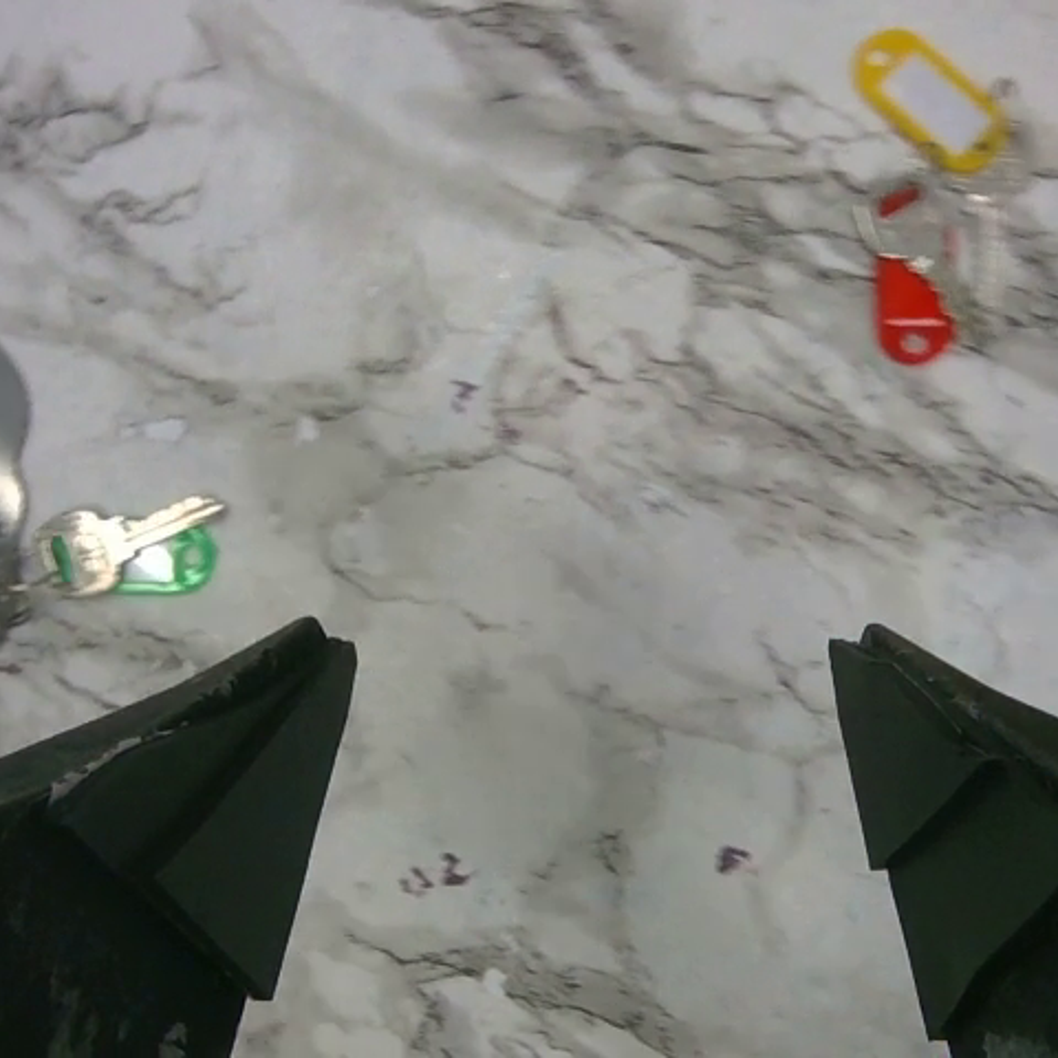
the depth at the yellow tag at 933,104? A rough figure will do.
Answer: ~24 centimetres
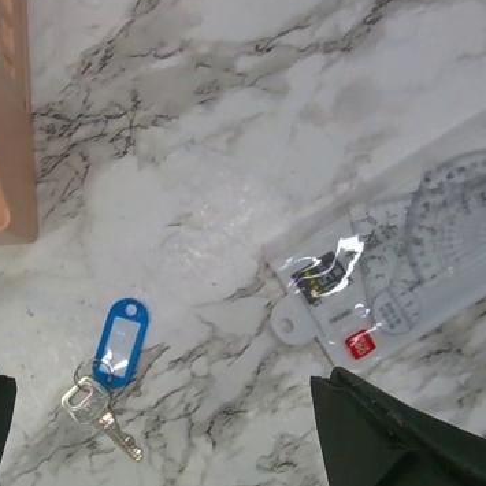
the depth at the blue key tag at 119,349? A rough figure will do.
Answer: ~29 centimetres
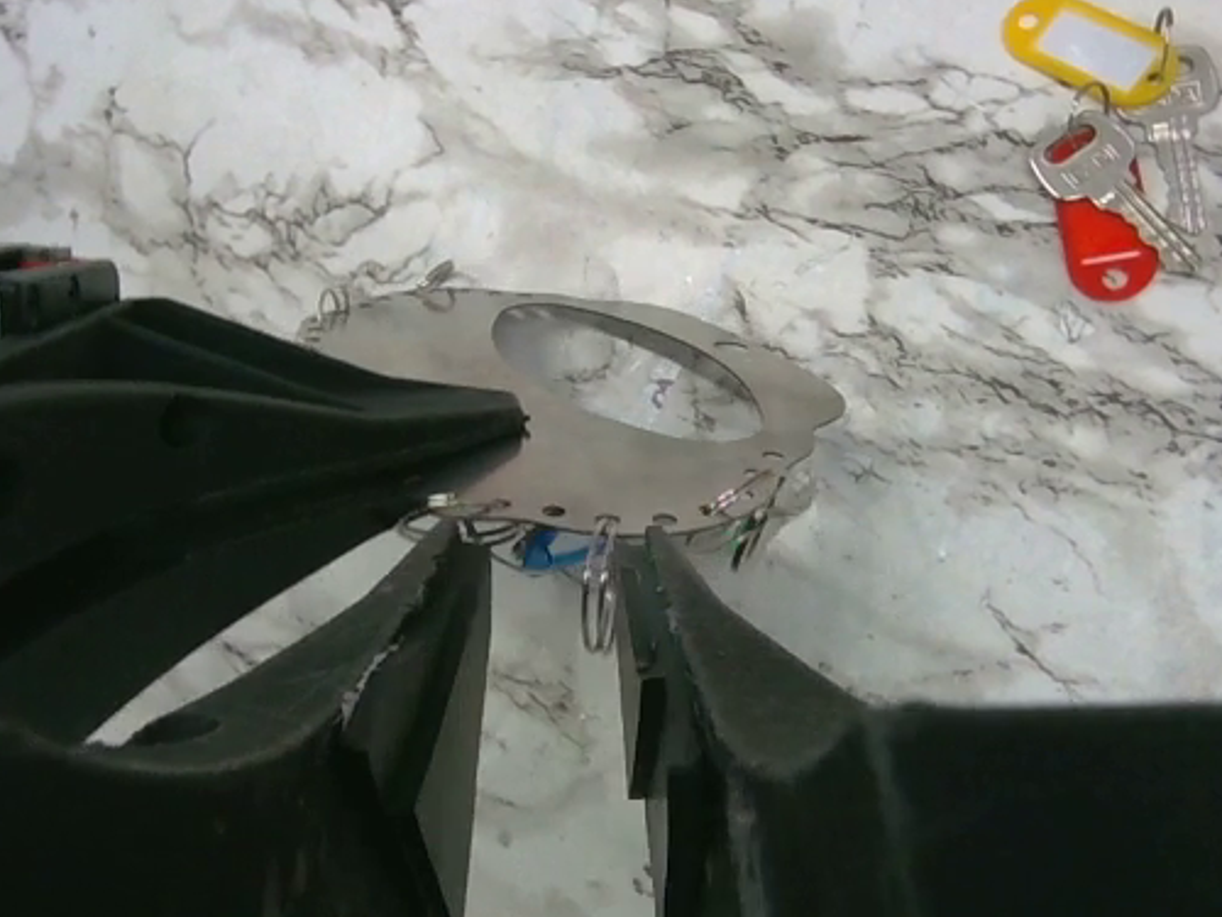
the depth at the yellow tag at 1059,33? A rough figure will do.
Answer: ~27 centimetres
